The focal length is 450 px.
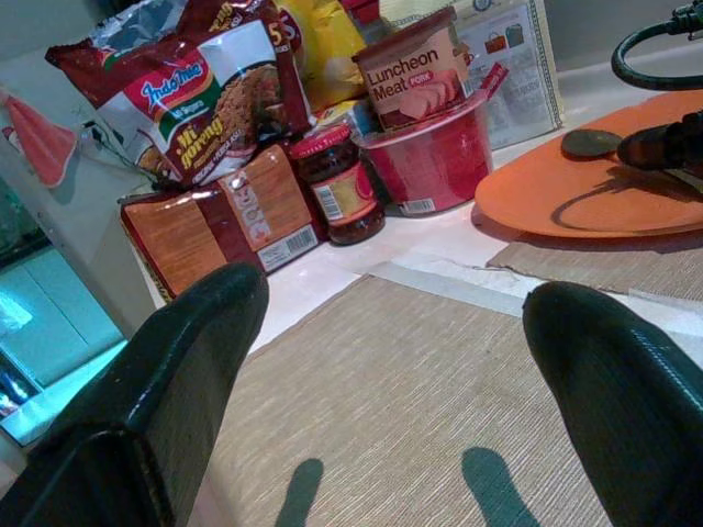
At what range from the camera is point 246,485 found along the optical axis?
0.217 m

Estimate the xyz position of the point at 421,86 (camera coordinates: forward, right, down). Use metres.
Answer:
(0.382, 0.057, -0.154)

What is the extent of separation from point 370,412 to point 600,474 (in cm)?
15.6

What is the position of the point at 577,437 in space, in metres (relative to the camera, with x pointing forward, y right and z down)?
(0.085, 0.043, 0.033)

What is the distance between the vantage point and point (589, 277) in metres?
0.246

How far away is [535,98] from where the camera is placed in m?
0.459

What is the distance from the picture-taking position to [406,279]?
0.331 m

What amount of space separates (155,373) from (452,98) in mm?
369

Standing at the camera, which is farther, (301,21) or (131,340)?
(301,21)

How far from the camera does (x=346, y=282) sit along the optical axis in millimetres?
368

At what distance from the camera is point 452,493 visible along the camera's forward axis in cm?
17.0

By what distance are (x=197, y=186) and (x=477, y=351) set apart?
28.9 centimetres

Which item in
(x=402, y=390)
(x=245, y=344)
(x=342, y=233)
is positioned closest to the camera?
(x=245, y=344)

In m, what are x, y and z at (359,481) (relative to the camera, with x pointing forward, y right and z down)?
(0.191, 0.002, 0.094)

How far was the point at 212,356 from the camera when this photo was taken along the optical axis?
76mm

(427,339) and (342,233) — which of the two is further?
(342,233)

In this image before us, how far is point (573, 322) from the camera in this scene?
8.1 cm

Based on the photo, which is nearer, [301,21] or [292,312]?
[292,312]

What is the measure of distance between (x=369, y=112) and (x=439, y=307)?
26.2 cm

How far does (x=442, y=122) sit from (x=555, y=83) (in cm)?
17.8

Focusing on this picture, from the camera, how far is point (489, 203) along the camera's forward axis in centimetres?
35.3

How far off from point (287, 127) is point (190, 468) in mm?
392

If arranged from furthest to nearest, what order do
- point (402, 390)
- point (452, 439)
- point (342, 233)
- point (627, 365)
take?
point (342, 233) → point (402, 390) → point (452, 439) → point (627, 365)
